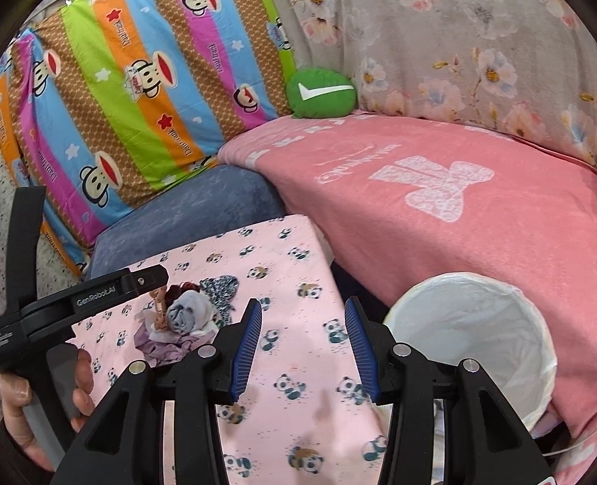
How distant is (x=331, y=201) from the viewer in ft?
1.594

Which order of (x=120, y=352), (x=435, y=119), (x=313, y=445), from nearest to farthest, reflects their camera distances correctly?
(x=313, y=445), (x=120, y=352), (x=435, y=119)

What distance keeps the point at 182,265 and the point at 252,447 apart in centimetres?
37.2

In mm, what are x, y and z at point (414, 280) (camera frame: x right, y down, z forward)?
(198, 64, 374)

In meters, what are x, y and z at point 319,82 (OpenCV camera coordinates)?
(0.099, -0.785, 0.991)

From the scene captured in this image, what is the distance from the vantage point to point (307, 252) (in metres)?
0.403

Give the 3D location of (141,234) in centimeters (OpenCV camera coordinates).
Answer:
(-49.2, -2.7, 64.3)

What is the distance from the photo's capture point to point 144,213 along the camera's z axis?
0.805 metres

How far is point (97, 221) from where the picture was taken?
0.736 m

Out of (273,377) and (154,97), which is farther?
(154,97)

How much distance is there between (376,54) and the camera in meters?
0.741

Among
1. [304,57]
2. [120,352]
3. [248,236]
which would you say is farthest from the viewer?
[304,57]

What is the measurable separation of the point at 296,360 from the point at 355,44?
116.8 cm

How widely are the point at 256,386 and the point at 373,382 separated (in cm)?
21.9

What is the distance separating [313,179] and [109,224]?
86.8 cm

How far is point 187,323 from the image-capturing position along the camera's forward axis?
26.6cm

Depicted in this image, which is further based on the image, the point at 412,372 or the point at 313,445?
the point at 313,445

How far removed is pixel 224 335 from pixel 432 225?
0.337 m

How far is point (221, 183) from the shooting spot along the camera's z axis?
795 mm

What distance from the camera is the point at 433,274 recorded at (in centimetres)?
33.3

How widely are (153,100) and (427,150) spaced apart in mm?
960

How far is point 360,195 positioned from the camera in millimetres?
429

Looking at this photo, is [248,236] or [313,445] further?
[248,236]
